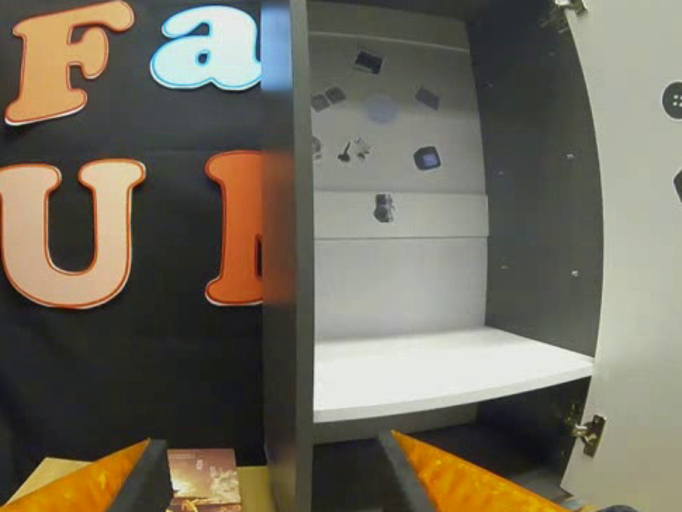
Input: Which object has the greater depth, the cabinet located at [416, 290] or the white shelf located at [443, 373]?
Output: the cabinet
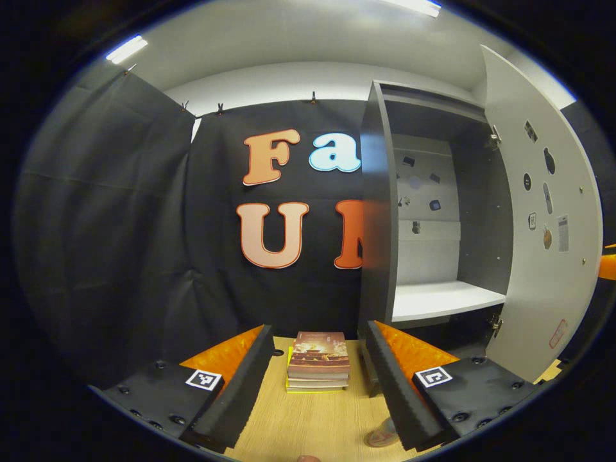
Input: Which object has the greater depth, the spot at [446, 357] or the dark grey cabinet located at [420, 212]?
Output: the dark grey cabinet located at [420, 212]
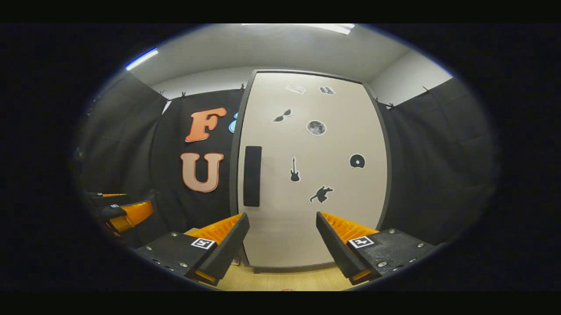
Input: Which object has the greater depth, the spot at [325, 228] or the spot at [363, 221]?
Output: the spot at [363, 221]
